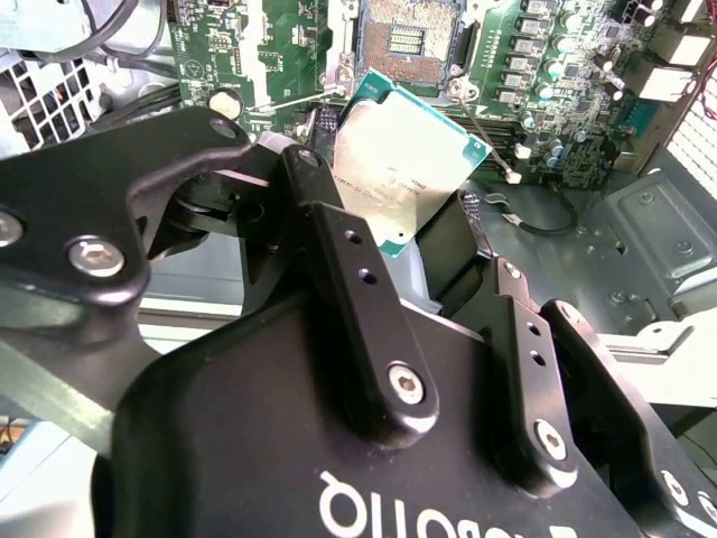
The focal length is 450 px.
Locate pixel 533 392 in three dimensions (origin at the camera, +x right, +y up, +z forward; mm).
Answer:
(33, -23, 81)

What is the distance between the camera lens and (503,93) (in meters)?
0.282

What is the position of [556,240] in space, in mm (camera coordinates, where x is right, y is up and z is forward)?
(132, 18, 292)

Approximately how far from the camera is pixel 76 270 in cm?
6.1

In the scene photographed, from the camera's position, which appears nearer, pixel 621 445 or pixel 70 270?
pixel 70 270

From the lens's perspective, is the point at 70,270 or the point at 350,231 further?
the point at 350,231

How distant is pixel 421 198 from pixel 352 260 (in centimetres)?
6.9

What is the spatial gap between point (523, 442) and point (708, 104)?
266mm

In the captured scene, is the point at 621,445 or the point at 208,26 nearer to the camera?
the point at 621,445

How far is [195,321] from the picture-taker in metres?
0.219

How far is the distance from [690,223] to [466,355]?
8.51 inches

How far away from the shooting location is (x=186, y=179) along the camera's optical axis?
3.71 inches

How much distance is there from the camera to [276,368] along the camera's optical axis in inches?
2.69

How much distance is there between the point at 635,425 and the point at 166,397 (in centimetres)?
9.4

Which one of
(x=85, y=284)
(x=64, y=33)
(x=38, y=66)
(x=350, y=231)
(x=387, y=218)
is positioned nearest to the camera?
(x=85, y=284)

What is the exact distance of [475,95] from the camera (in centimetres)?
28.5

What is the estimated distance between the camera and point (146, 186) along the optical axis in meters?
0.081

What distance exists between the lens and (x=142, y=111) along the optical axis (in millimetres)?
310

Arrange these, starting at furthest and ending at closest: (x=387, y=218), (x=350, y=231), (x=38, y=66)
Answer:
1. (x=38, y=66)
2. (x=387, y=218)
3. (x=350, y=231)

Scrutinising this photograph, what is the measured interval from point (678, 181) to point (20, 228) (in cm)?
30.8

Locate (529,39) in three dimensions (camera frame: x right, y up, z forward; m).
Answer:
(0.102, 0.134, 0.259)

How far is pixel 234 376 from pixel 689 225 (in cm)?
26.2

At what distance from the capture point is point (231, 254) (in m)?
0.250
